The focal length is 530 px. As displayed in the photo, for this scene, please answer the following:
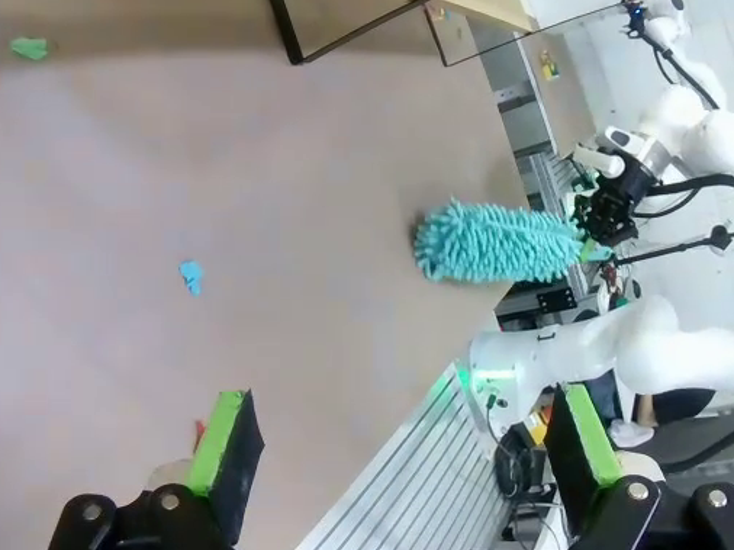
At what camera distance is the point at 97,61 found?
1.094ft

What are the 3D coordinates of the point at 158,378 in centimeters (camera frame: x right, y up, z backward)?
(-14.4, -7.1, -34.1)

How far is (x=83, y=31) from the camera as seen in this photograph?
1.064 feet

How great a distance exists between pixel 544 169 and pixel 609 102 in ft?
4.441

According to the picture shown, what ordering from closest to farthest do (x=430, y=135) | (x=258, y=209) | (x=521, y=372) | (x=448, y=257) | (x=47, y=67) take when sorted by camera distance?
1. (x=47, y=67)
2. (x=258, y=209)
3. (x=448, y=257)
4. (x=430, y=135)
5. (x=521, y=372)

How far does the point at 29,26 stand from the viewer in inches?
11.30

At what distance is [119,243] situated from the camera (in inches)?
13.21

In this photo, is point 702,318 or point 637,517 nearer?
point 637,517

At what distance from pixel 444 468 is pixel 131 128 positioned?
73.1 centimetres

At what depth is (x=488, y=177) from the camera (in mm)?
892

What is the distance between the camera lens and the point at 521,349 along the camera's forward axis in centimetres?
96.1

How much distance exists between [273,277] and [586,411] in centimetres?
35.6

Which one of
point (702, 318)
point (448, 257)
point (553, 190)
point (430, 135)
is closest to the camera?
point (448, 257)

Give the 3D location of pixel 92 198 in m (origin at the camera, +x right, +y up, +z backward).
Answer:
(-0.187, 0.051, -0.322)

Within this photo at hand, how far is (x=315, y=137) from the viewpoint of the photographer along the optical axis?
1.740 ft

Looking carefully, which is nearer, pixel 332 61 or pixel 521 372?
pixel 332 61

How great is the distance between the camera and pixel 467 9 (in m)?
0.522

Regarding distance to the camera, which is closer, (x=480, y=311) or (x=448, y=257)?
(x=448, y=257)

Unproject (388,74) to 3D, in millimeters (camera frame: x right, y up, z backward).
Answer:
(27, 270, -677)

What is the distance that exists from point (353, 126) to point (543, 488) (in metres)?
0.902

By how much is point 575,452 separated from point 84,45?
39.4cm

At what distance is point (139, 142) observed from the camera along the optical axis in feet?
1.177

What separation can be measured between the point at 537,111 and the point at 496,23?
1.186 m
